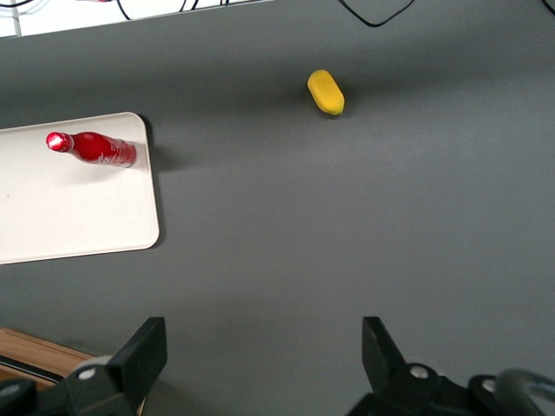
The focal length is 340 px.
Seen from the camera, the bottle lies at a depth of 21 inches.
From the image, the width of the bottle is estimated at 2 inches.
